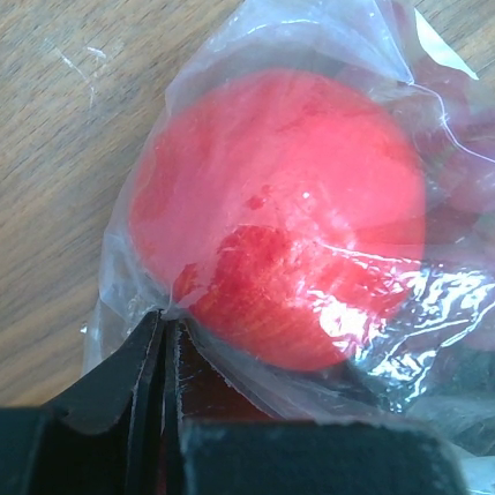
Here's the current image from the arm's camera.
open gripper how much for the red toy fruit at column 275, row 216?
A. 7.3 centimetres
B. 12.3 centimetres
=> A. 7.3 centimetres
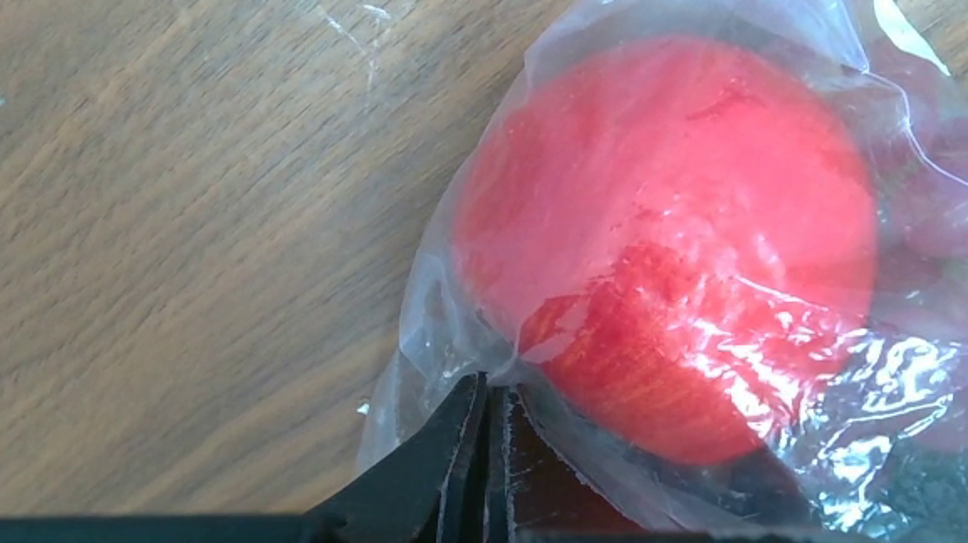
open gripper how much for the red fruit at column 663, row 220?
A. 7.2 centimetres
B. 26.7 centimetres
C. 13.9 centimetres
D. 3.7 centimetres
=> A. 7.2 centimetres
